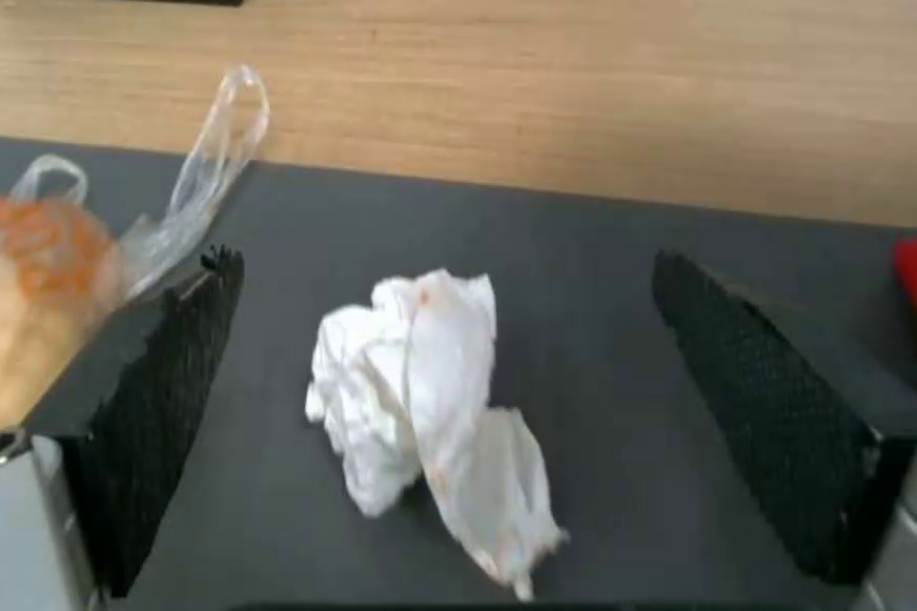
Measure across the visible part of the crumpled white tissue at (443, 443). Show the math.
Physical span ≈ 4.8 cm
Opposite edges: (343, 474), (524, 419)
Span in the image = √((524 − 343)² + (474 − 419)²) = 189 px
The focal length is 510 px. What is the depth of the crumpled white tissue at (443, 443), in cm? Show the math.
Depth = focal length × physical span ÷ span in the image = 510 × 4.8 ÷ 189 = 13.0 cm
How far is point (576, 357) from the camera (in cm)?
17.2
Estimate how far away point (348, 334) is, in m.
0.134
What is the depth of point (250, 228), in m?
0.204
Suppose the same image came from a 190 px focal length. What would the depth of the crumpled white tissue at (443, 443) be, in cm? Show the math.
Depth = focal length × physical span ÷ span in the image = 190 × 4.8 ÷ 189 = 4.8 cm
